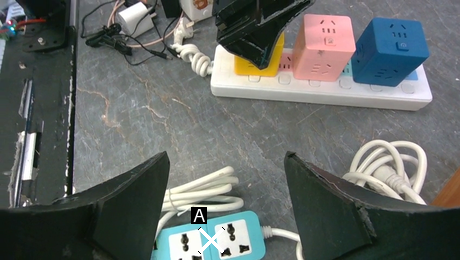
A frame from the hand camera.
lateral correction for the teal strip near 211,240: left
